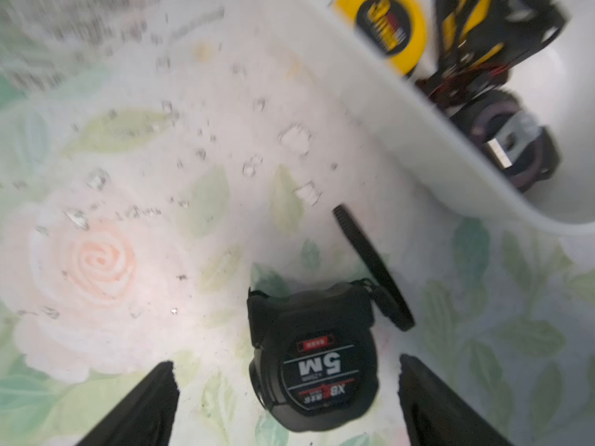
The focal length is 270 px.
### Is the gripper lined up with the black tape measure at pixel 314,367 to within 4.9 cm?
yes

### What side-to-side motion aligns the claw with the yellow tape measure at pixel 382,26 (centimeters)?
My estimate is 5.8 cm right.

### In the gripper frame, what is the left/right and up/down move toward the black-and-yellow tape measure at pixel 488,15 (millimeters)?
Shift 122 mm right and 119 mm up.

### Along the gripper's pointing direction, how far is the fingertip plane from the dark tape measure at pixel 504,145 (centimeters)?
9.5 cm from the fingertips.

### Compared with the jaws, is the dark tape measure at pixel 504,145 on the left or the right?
That's right.

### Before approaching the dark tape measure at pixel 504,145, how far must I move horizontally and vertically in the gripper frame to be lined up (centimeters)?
The sideways and vertical offset from the gripper's axis to the dark tape measure at pixel 504,145 is 12.9 cm right and 5.4 cm up.

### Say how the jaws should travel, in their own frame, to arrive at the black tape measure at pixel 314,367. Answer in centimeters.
It's 1.6 cm right, 3.6 cm down and 2.7 cm forward in the gripper's frame.

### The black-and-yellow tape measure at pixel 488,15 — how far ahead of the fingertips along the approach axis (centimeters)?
13.1 cm.

